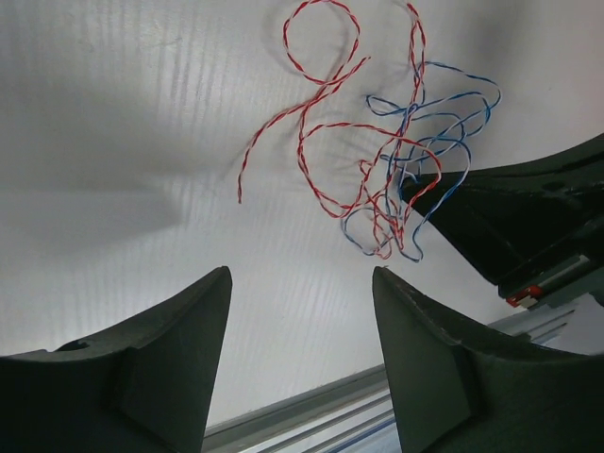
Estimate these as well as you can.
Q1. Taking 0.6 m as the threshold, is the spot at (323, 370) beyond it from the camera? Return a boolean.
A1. false

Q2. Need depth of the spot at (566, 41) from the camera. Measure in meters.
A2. 0.261 m

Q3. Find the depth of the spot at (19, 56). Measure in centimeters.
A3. 11.2 cm

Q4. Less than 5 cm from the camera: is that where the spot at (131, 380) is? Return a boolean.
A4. false

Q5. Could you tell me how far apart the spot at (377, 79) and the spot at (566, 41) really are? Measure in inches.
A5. 7.4 in

